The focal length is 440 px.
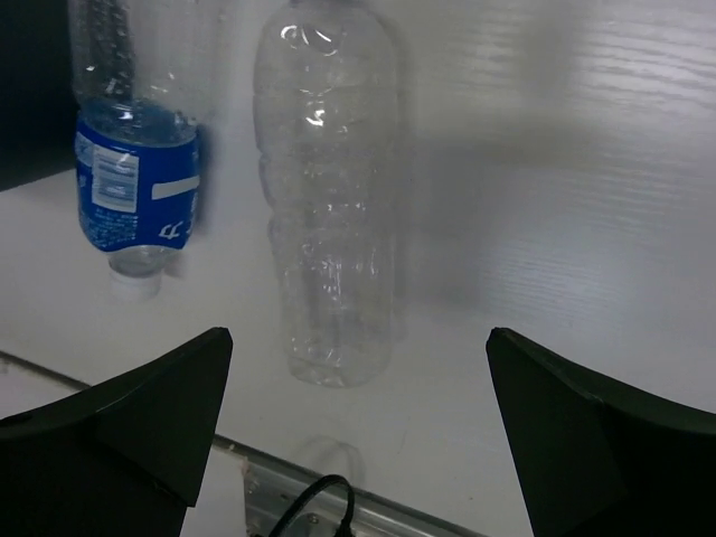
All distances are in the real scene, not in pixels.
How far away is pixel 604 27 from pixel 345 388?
0.245 metres

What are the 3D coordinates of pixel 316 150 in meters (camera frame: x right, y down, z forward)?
(-0.022, -0.055, 0.194)

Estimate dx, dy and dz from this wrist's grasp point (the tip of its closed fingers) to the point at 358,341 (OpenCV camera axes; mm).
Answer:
(-2, 21, 132)

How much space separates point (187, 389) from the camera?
0.112 m

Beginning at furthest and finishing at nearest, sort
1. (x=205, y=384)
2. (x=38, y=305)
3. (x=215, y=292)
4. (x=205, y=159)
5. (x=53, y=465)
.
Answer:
(x=38, y=305) → (x=215, y=292) → (x=205, y=159) → (x=205, y=384) → (x=53, y=465)

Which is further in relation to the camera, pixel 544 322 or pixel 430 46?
pixel 544 322

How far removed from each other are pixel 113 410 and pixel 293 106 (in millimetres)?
136

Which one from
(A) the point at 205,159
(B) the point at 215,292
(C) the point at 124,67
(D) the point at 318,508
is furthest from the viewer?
(D) the point at 318,508

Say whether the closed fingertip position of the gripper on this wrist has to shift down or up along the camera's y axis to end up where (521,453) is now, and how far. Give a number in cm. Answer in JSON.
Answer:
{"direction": "down", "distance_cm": 2.7}

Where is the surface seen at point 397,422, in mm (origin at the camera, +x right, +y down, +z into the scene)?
(21, 101, 299)

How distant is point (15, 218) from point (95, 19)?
0.755 ft

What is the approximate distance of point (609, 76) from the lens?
17.5cm

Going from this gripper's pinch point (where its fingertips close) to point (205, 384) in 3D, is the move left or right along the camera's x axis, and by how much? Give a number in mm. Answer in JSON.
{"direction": "left", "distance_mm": 43}

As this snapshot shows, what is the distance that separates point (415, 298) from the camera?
25.2 cm

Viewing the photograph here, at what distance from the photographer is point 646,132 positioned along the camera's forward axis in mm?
179

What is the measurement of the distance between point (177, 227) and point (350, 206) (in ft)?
0.333

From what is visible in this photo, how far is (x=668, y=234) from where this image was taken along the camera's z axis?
0.192m

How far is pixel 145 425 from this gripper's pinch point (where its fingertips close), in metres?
0.073

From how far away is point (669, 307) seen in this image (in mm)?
205

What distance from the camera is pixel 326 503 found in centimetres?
35.2

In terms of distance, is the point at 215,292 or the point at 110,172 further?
the point at 215,292

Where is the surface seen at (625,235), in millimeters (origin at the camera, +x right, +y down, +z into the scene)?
(118, -18, 198)

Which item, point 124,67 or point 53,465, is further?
point 124,67

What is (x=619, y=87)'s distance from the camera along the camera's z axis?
176 mm

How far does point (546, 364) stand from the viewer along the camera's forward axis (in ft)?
0.349

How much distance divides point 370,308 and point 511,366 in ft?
0.475

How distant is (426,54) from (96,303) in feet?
1.060
